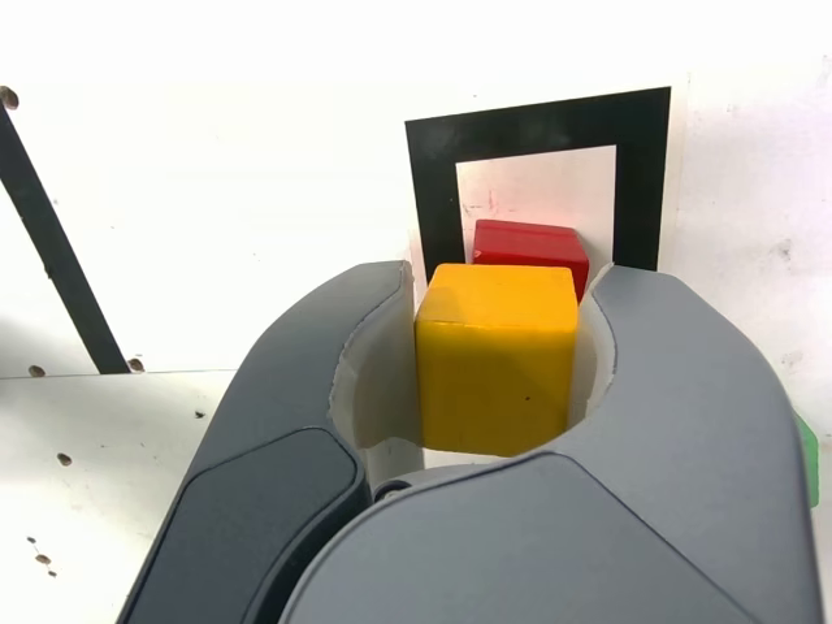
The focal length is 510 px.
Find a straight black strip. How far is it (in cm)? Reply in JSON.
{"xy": [46, 241], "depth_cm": 24.4}
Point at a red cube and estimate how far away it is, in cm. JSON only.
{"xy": [529, 242], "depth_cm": 18.9}
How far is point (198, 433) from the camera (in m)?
0.29
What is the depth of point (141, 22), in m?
0.19
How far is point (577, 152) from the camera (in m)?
0.20
